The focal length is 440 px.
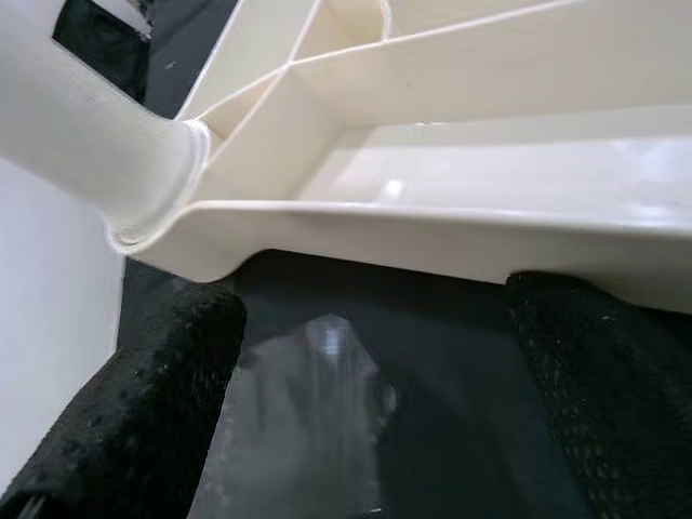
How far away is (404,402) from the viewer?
11.2cm

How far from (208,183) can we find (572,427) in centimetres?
13.1

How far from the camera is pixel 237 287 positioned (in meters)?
0.18

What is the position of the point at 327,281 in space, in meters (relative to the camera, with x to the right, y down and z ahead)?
(-0.009, 0.007, 0.151)

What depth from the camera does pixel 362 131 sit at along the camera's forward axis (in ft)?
0.56

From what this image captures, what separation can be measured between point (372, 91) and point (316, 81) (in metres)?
0.02

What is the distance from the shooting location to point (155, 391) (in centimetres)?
6.1

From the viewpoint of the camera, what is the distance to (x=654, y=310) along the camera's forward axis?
0.09 meters

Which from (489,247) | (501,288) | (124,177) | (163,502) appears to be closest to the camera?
(163,502)

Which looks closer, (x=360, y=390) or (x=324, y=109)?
(x=360, y=390)

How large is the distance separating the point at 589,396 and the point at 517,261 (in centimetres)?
2.9

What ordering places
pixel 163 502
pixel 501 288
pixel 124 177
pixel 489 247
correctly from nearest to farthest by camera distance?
pixel 163 502, pixel 489 247, pixel 501 288, pixel 124 177

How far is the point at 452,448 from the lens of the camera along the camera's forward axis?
101 mm

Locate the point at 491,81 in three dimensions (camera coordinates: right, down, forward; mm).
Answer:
(38, -50, 121)

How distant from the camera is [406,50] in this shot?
121 millimetres

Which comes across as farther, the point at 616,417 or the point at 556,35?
the point at 556,35

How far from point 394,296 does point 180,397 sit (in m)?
0.07

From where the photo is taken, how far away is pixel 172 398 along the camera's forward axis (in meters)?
0.06

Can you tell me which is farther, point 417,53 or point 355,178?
point 355,178

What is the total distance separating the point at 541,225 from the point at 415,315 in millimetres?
58

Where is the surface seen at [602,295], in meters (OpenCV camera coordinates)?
(0.045, 0.006, 0.078)

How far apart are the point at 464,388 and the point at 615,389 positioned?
4.5 centimetres

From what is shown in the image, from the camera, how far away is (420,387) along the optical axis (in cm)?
11.2
